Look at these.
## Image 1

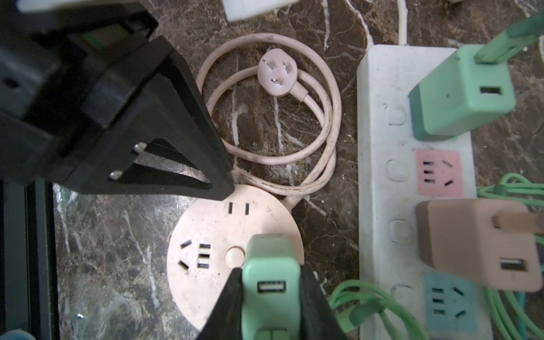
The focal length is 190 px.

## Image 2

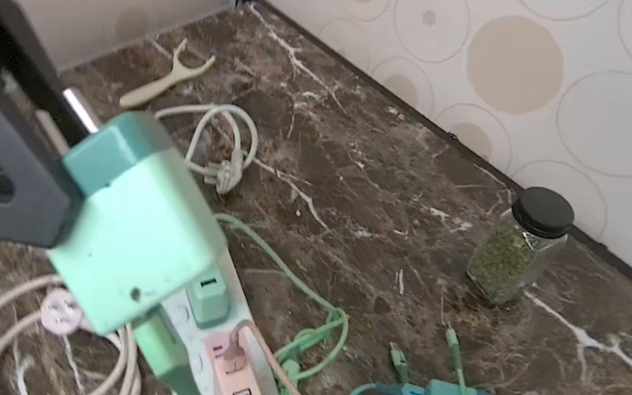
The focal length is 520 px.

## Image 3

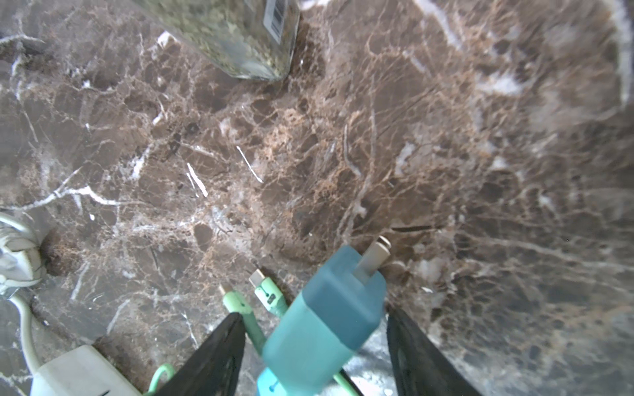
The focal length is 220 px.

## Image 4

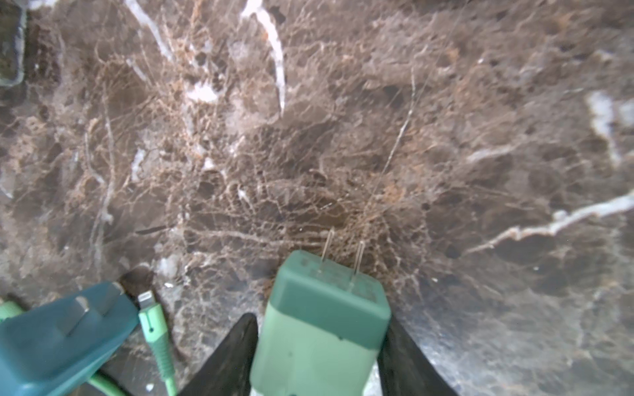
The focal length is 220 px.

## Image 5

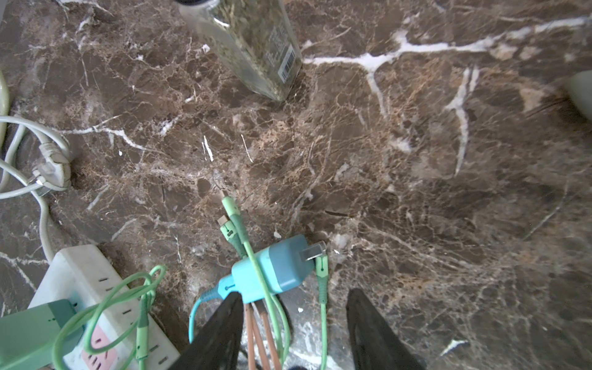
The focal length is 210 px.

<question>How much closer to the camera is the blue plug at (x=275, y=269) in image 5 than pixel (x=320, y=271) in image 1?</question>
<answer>3.4 cm</answer>
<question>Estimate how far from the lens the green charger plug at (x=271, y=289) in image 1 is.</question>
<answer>approx. 7.9 cm</answer>
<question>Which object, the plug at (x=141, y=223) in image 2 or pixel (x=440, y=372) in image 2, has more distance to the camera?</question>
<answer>pixel (x=440, y=372) in image 2</answer>
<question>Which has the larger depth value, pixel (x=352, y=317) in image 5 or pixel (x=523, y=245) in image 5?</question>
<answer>pixel (x=523, y=245) in image 5</answer>
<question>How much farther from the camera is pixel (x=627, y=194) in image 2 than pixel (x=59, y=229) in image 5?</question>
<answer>34.6 cm</answer>
